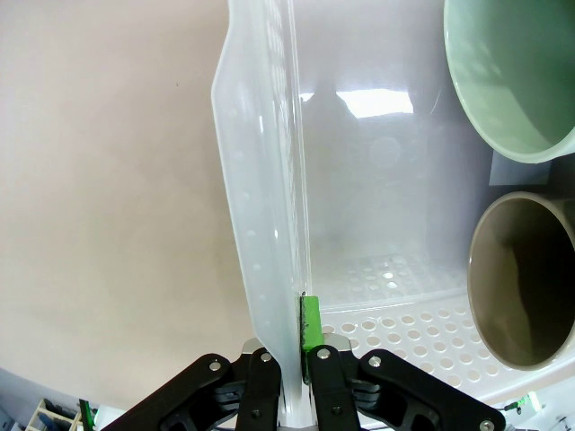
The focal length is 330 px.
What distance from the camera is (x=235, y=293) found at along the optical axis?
0.200 metres

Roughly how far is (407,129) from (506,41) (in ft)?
0.261

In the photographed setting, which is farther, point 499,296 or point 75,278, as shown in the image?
point 75,278

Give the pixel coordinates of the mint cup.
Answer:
[508,81]

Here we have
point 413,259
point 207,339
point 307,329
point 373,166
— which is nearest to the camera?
point 307,329

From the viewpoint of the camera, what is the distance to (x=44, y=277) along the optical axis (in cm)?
20.4

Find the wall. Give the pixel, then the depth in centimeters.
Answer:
[268, 225], 7.7 centimeters

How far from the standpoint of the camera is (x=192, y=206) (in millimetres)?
173

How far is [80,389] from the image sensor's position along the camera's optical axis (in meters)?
0.278

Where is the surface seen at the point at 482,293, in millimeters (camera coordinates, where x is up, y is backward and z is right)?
(-44, -169, 119)

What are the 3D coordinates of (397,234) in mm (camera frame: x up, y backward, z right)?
(-8, -178, 63)

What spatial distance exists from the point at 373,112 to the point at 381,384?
0.390 ft

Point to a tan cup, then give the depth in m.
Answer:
[526,287], 0.169 m

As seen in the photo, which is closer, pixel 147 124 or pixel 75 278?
pixel 147 124

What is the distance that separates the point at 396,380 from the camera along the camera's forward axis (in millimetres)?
85

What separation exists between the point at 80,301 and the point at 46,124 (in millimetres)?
136

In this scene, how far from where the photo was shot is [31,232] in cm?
18.5

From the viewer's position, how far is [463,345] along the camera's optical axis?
0.168 m

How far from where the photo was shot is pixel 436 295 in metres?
0.200

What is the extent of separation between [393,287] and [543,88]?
156 millimetres
